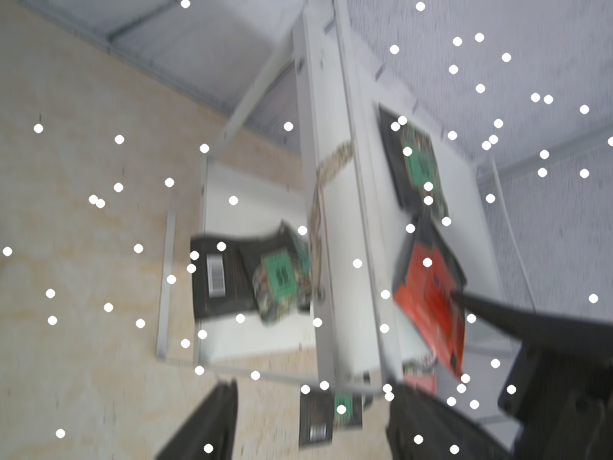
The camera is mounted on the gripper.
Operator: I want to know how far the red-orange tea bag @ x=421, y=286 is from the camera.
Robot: 0.154 m
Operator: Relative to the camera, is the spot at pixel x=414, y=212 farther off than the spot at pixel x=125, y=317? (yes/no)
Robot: No
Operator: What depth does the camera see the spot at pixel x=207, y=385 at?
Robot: 0.362 m
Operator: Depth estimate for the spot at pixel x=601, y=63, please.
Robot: 0.489 m
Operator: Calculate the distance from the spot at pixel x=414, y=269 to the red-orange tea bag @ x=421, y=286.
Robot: 0.010 m
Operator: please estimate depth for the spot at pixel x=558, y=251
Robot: 0.649 m
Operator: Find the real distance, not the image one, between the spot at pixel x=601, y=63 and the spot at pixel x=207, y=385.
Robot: 0.850 m
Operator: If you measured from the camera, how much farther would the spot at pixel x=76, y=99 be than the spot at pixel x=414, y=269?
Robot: 0.205 m
